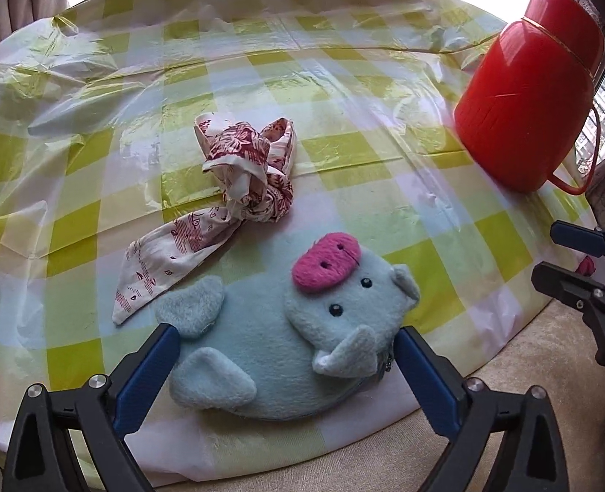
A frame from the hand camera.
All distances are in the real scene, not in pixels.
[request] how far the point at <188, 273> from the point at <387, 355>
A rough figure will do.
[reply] 5 inches
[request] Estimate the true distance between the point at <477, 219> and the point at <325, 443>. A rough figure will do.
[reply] 8 inches
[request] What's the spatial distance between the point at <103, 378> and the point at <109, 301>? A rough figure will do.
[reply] 4 inches
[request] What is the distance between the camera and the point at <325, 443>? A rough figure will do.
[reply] 4 inches
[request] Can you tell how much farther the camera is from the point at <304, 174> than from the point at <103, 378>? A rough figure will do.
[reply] 5 inches
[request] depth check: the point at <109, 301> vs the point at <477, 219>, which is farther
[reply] The point at <477, 219>
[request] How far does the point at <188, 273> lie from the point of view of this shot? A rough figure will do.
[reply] 6 inches
